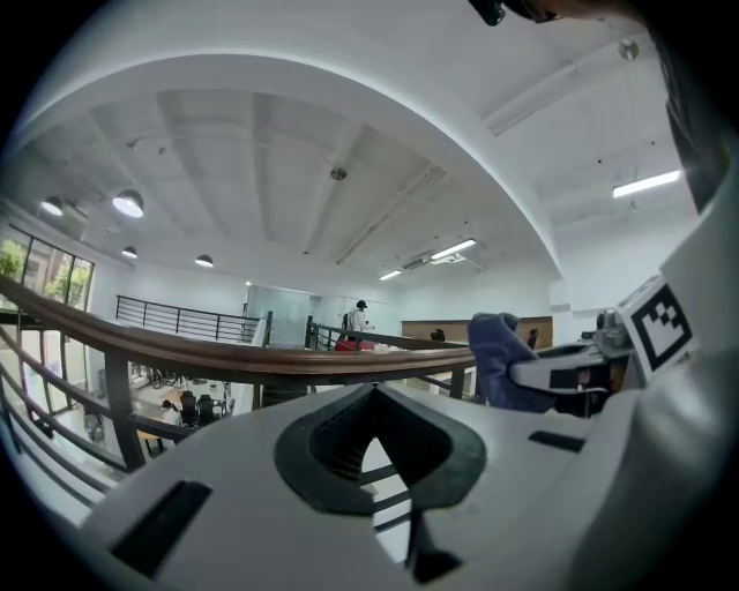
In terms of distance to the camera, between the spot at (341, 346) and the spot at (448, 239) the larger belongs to the spot at (448, 239).
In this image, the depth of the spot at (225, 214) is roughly 12.1 ft.
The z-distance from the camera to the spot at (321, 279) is 21.5 ft.
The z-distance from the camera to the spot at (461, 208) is 10.0 ft.
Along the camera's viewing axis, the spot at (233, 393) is 14.4 ft out.
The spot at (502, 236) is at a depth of 11.6 ft.
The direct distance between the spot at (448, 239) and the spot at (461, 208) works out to 4.0 ft.
